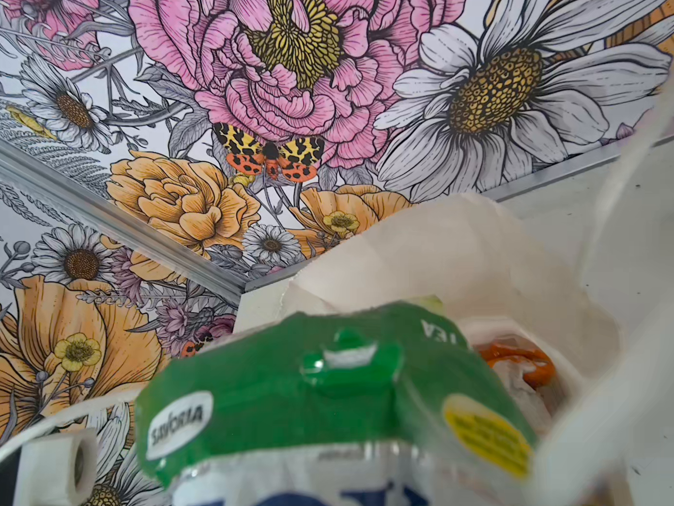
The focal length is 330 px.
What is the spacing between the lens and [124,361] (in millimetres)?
574

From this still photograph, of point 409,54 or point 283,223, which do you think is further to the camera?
point 283,223

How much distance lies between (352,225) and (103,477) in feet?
1.88

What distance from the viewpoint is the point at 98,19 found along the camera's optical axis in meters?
0.36

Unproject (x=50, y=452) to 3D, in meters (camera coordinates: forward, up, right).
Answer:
(0.137, -0.084, -0.129)

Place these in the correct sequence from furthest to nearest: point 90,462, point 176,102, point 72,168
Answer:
point 72,168 → point 176,102 → point 90,462

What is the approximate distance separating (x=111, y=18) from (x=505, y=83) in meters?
0.44

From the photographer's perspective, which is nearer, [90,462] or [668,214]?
[90,462]

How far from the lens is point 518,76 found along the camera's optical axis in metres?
0.37

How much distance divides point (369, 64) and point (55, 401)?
25.14 inches

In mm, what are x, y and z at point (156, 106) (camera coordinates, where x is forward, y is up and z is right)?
(435, 182, -242)

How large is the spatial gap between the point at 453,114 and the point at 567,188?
0.16 metres

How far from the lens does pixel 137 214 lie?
62.6cm

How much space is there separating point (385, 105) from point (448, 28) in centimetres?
9.6

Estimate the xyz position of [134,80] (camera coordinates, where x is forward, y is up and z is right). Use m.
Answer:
(0.408, 0.201, -0.255)

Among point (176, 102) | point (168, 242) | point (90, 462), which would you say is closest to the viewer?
point (90, 462)

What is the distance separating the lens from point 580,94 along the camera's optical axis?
0.38 meters

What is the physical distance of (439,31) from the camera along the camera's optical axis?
0.34 meters

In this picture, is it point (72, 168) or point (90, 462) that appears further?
point (72, 168)

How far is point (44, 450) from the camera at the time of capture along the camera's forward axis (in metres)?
0.14

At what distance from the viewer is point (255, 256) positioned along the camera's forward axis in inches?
27.94

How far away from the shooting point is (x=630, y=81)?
368 millimetres

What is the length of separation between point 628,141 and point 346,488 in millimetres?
511
